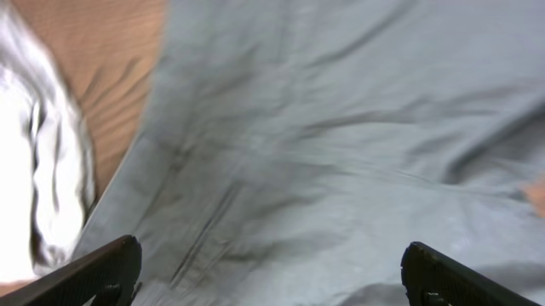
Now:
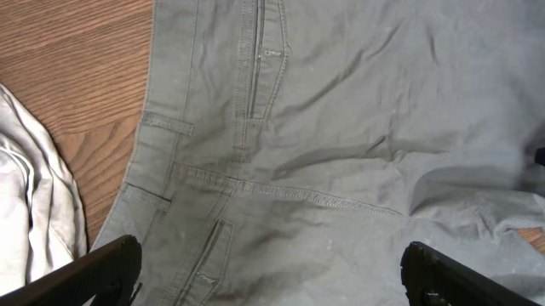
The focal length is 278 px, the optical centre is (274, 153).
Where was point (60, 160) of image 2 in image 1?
[68, 94]
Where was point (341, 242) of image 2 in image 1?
[363, 213]
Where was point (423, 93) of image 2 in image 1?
[476, 60]
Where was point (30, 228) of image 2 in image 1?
[35, 169]
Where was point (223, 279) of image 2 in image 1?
[236, 240]
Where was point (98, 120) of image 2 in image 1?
[111, 56]
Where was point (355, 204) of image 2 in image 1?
[384, 175]
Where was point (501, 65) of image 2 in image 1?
out of view
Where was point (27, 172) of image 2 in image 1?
[32, 103]
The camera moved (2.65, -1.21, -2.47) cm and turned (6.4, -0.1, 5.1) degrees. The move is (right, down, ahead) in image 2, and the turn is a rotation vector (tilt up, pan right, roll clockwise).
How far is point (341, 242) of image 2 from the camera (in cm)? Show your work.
Match in image 1: (363, 213)
Lens distortion: small
With the camera's turn undone = (363, 213) rotated by (-6.4, 0.1, -5.1) degrees = (373, 238)
Shift in x = 373 − 341 = 32 px
Pixels from centre = 373 − 274 = 99 px
Depth = (focal length × move right − pixels from centre × move ahead) ÷ shift = (278 × 2.65 − 99 × (-2.47)) ÷ 32 = (736.7 − (-244.53)) ÷ 32 = 981.23 ÷ 32 = 30.7 cm
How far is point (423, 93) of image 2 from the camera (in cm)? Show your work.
Match in image 1: (476, 60)
Lens distortion: small
With the camera's turn undone = (476, 60) rotated by (-6.4, 0.1, -5.1) degrees = (463, 76)
Shift in x = 463 − 423 = 40 px
Pixels from centre = 463 − 274 = 189 px
Depth = (focal length × move right − pixels from centre × move ahead) ÷ shift = (278 × 2.65 − 189 × (-2.47)) ÷ 40 = (736.7 − (-466.83)) ÷ 40 = 1203.53 ÷ 40 = 30.1 cm
